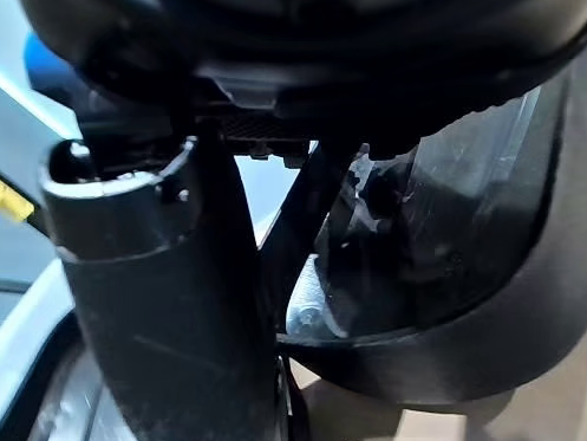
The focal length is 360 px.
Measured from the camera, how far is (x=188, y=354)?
2.42 inches

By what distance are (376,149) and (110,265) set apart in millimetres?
61

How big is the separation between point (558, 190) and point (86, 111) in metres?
0.104

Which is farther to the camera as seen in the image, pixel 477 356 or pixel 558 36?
pixel 477 356

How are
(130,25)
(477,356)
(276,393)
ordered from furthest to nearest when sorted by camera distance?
(477,356) > (276,393) > (130,25)

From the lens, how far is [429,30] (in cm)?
4.8

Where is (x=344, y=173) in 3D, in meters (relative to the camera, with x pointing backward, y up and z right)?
(-0.110, 0.014, 0.015)

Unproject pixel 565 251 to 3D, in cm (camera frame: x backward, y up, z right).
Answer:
(-9.6, -0.8, 7.4)

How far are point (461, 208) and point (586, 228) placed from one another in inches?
2.12

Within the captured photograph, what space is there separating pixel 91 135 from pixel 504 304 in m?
0.104

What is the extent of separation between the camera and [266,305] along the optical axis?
2.75 inches

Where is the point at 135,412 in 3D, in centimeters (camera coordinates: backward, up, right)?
(-6.6, -3.6, -3.0)

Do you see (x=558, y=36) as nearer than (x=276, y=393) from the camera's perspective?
Yes

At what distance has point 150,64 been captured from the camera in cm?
5.4

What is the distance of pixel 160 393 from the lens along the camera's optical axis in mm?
64

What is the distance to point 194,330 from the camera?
6.0 centimetres

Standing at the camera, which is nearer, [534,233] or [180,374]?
[180,374]

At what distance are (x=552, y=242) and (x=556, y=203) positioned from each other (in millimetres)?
10

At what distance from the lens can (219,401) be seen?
0.067 m

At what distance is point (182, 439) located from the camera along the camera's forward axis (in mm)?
69

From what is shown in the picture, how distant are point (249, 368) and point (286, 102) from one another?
4.8 cm

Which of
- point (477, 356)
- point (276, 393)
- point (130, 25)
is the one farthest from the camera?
point (477, 356)

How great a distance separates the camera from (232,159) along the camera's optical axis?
0.208 feet
